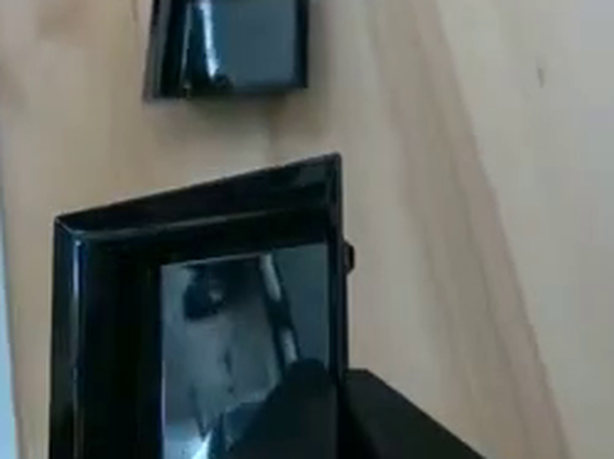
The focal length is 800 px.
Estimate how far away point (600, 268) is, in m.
0.25
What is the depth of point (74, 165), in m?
0.31
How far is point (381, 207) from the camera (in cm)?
27.4
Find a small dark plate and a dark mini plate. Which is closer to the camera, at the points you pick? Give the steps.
Small dark plate: at (229, 6), depth ≈ 30.8 cm
Dark mini plate: at (202, 268), depth ≈ 13.1 cm
Compare the depths: 13.1 < 30.8
Closer to the camera: dark mini plate
